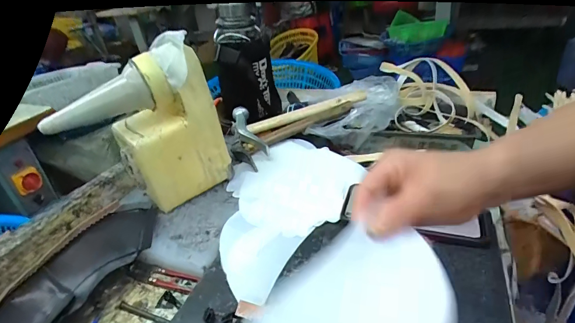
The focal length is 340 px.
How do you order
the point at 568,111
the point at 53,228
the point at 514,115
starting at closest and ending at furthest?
the point at 568,111 → the point at 53,228 → the point at 514,115

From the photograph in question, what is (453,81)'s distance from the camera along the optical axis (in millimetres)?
601

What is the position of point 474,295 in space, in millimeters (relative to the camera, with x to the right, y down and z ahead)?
(181, 129, 331)

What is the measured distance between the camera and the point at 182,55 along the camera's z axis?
43.9cm

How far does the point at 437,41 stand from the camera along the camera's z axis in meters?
2.043

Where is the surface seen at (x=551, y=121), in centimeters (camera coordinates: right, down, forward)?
(23.5, -3.5, 30.5)

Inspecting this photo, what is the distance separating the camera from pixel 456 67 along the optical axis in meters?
2.022

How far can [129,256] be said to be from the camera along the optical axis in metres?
0.417

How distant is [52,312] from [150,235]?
12.6 centimetres

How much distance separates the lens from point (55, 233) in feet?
1.454

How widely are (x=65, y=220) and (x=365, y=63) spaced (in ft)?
6.548

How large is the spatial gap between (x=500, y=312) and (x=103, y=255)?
430mm

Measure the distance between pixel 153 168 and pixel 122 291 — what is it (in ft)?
0.500

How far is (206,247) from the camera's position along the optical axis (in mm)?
420

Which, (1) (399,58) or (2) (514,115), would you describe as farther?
(1) (399,58)

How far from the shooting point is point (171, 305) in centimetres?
38.8

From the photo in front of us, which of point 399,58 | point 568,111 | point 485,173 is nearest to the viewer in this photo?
point 485,173

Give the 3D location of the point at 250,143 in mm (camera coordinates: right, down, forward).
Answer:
(-62, -30, 577)

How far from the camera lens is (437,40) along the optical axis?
198.7 cm

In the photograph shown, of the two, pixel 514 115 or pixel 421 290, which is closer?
pixel 421 290

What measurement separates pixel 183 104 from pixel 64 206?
0.211 meters

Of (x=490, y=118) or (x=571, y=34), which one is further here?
(x=571, y=34)

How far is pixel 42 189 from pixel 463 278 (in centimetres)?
121.8
